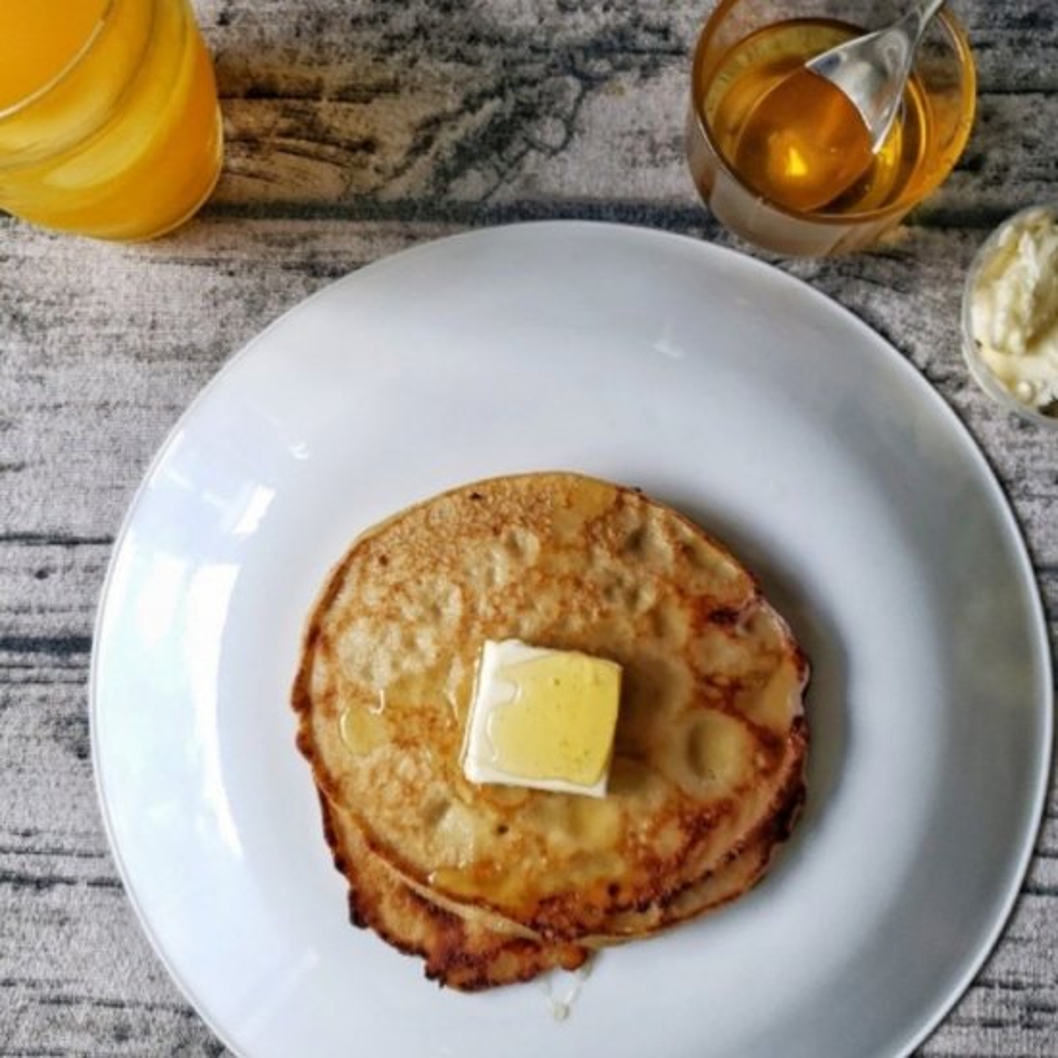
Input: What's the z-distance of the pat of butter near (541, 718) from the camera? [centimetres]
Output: 52.7 cm
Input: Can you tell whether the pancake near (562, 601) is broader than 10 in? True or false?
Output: false
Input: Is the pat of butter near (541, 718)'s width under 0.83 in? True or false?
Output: false
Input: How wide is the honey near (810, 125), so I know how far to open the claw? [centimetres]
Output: 6.3 cm
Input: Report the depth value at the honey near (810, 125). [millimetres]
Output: 558 mm
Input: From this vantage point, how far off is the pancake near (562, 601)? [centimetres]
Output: 54.7 cm
